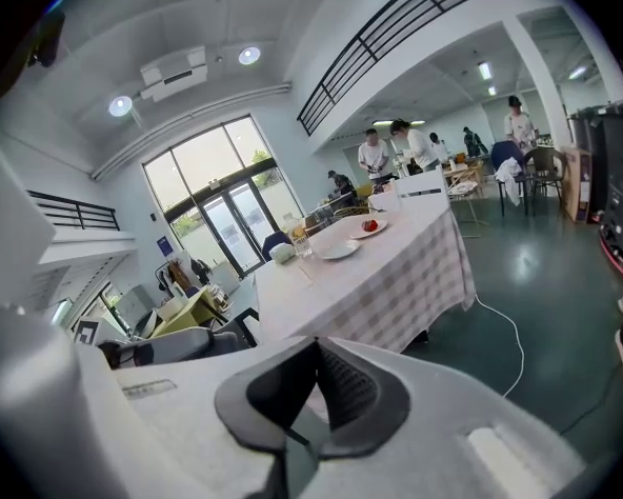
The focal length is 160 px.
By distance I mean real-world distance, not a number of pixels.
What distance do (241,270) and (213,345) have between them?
4.603m

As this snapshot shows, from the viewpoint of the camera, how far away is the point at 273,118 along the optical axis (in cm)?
400.0

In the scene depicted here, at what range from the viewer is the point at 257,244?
4471 mm

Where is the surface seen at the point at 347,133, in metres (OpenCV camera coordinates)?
(1.103, -3.691, 4.348)

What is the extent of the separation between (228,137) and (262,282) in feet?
16.707

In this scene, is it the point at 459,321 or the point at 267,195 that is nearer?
the point at 459,321

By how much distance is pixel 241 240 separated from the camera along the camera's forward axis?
428.2cm

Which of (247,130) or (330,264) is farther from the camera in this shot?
(247,130)

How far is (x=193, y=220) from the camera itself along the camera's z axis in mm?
3723

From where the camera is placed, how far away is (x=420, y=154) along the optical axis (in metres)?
1.522

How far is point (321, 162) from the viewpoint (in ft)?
15.343

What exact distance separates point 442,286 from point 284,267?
0.609 m

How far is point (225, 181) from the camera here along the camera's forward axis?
3955 millimetres

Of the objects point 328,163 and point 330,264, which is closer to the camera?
point 330,264

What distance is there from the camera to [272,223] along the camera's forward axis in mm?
4569

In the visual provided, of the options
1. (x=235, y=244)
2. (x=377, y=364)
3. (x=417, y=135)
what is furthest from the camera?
(x=235, y=244)

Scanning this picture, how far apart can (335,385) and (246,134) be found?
18.212 feet

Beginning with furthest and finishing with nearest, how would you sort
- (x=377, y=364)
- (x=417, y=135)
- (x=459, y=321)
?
(x=417, y=135) > (x=459, y=321) > (x=377, y=364)

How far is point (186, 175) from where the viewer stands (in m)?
3.512

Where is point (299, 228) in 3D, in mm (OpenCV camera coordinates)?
(-50, -84, 648)

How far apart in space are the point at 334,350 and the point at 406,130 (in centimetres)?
234.0

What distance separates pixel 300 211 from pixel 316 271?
455.4 centimetres

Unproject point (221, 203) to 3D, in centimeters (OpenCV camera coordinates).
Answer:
(-247.9, -127.5, 402.3)
